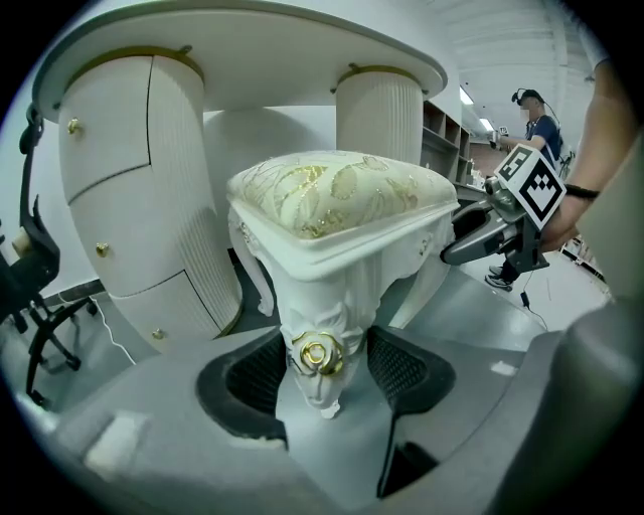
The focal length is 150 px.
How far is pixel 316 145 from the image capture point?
670 mm

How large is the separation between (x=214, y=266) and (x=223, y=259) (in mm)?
56

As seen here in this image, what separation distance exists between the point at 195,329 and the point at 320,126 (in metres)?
0.963

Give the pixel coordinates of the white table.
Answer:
[252, 39]

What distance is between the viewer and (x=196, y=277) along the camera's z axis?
301 millimetres

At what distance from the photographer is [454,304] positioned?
47.4 cm

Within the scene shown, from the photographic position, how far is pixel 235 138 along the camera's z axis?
1.688 ft

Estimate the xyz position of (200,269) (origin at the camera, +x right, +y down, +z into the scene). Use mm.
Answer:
(-301, 33, 312)

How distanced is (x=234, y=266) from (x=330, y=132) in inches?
33.88

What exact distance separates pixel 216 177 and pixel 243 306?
57.4 centimetres

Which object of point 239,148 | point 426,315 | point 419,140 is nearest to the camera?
point 419,140

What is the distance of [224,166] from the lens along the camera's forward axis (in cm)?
55.3

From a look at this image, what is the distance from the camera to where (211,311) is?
1.140 feet

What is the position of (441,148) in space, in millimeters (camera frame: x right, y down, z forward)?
(1009, -925, 951)

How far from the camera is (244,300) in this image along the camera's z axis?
20.90 inches

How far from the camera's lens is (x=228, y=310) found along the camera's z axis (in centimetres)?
40.8

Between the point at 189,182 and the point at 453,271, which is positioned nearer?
the point at 189,182

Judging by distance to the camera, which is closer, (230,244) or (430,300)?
(430,300)
